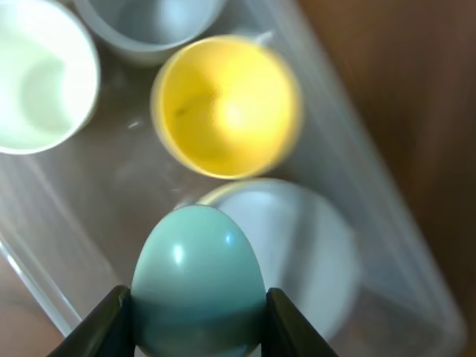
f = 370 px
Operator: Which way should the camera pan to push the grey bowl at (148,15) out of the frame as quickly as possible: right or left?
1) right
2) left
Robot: 1) right
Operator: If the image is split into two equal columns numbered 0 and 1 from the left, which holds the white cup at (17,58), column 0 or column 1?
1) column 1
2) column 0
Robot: 2) column 0
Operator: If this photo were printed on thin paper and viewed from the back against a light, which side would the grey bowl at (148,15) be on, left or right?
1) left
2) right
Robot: 2) right
